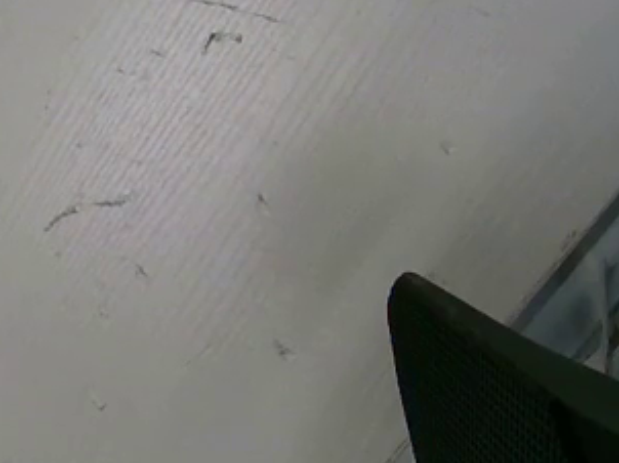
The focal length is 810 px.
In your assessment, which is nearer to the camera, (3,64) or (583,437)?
(583,437)

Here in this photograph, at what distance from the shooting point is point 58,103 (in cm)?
27.1

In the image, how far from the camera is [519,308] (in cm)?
25.1

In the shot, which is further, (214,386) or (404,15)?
(214,386)

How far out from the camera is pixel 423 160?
0.822ft

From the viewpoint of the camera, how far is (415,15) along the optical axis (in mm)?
245

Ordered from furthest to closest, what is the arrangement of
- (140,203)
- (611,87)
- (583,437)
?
(140,203), (611,87), (583,437)

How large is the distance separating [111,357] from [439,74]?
0.146 m

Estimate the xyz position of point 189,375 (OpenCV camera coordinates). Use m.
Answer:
(-0.041, 0.049, 0.274)

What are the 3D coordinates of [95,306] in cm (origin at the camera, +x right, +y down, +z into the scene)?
(-7.6, 2.7, 27.8)

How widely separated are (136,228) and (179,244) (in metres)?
0.016

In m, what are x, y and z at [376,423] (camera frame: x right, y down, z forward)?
(0.020, 0.061, 0.264)

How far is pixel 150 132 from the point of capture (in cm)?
26.6

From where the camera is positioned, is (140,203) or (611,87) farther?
(140,203)

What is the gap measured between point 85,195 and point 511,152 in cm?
14.0

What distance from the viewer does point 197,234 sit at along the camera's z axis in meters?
0.267

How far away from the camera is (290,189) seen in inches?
10.22

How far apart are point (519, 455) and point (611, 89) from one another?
0.165 meters

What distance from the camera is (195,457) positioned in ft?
0.911

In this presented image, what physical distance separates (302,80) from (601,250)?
0.337ft

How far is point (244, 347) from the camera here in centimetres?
26.9

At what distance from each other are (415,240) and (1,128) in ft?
0.492

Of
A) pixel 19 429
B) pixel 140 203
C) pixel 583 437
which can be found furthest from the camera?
pixel 19 429
